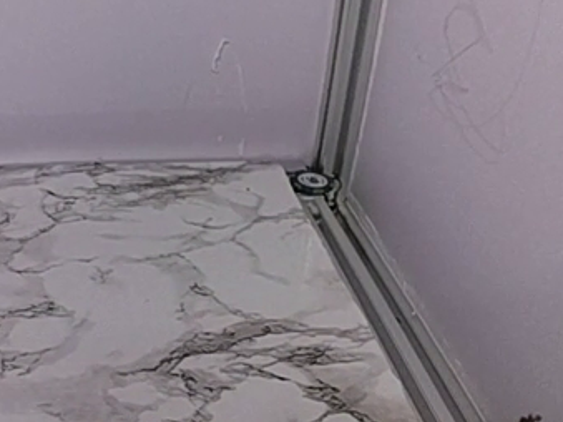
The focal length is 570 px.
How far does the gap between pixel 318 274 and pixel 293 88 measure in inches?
8.11

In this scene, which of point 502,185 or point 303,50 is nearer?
point 502,185

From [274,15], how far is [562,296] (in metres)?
0.32

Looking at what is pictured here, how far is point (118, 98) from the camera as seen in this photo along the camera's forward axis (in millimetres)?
467

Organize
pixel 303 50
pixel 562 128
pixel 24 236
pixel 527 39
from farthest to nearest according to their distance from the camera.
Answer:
pixel 303 50, pixel 24 236, pixel 527 39, pixel 562 128

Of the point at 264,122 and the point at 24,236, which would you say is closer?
the point at 24,236

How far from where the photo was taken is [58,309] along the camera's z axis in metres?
0.30

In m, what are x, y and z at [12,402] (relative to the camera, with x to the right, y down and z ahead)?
(-0.126, 0.093, 0.241)

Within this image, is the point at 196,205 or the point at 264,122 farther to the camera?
the point at 264,122

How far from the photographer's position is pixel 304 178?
19.96 inches

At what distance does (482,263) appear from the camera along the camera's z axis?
1.104ft

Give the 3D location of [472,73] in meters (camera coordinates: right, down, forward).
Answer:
(0.121, -0.085, 0.340)

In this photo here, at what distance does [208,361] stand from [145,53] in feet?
0.91

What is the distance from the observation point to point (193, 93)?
1.585 feet

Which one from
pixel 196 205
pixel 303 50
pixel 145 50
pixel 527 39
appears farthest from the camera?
pixel 303 50

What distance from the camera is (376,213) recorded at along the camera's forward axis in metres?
0.48

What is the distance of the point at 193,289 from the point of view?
33.4cm

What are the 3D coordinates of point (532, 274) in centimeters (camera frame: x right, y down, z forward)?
(13.7, 3.6, 29.2)

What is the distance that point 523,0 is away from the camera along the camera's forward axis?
28.5 centimetres

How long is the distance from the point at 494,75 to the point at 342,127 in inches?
8.08

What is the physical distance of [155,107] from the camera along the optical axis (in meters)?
0.48

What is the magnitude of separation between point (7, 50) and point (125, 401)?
0.31 metres

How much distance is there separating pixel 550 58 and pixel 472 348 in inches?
7.17
